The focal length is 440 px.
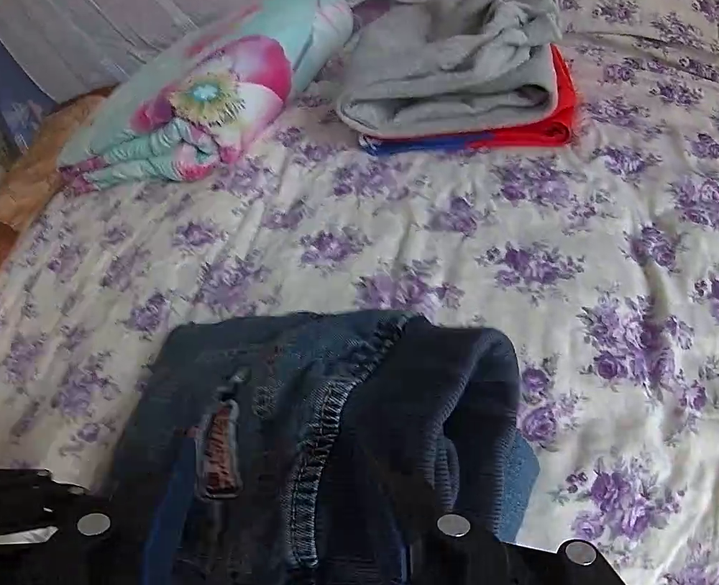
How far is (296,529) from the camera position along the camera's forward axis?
0.12m

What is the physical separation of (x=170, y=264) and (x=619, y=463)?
394 mm

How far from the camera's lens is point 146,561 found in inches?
2.39

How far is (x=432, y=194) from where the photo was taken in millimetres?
366

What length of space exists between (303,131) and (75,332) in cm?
35.4

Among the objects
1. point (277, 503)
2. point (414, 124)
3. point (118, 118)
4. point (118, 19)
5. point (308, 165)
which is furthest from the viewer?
point (118, 19)

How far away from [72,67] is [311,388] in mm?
1169

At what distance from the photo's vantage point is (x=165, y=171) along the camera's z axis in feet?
1.72

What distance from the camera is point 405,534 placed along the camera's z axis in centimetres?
7.6

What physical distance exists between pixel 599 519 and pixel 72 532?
20.9 centimetres

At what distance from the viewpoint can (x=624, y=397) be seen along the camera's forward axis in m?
0.20

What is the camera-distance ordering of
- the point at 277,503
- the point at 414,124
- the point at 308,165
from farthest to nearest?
the point at 308,165 → the point at 414,124 → the point at 277,503

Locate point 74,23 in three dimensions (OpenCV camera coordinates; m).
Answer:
(-0.626, -0.665, 0.744)

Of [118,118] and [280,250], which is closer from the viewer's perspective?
[280,250]

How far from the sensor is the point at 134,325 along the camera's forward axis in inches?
13.91

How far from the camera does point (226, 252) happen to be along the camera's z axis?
395 mm

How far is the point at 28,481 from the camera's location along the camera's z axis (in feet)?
0.51

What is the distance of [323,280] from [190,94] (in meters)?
0.30

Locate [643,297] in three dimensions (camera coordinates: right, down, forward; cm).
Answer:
(18.3, -0.1, 24.1)

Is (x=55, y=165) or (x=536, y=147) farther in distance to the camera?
(x=55, y=165)

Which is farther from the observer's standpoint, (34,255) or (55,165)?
(55,165)

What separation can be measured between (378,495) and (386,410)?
0.151 feet

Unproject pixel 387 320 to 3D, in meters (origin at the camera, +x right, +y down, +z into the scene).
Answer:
(0.011, 0.011, 0.170)
